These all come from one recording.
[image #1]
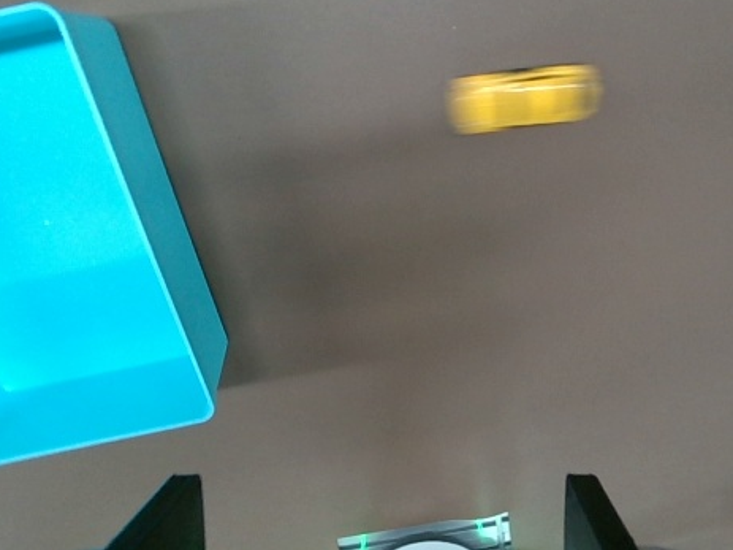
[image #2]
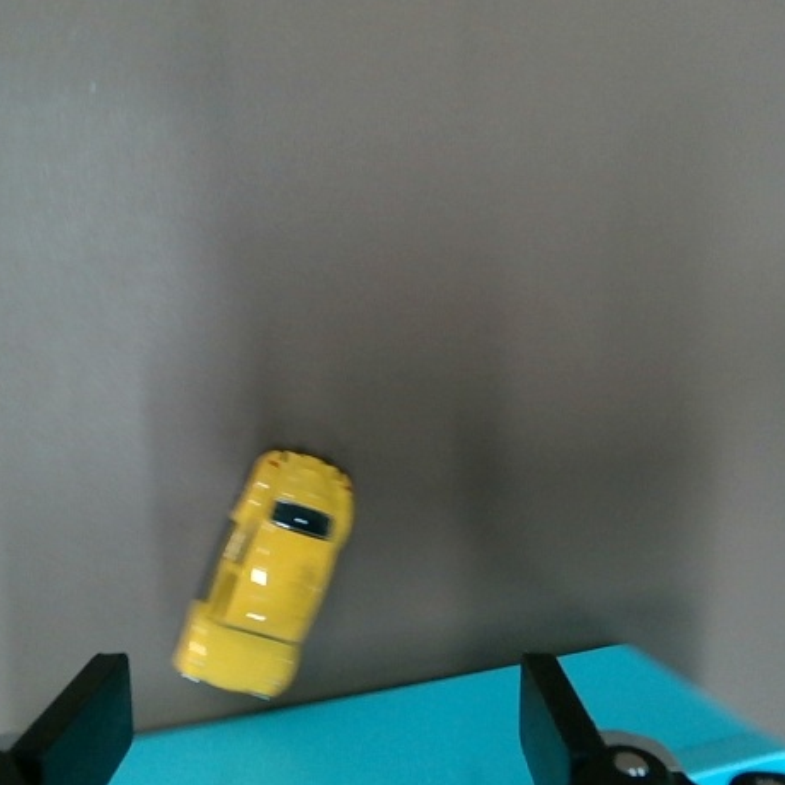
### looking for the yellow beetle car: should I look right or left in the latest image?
Left

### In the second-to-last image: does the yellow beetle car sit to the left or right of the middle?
Right

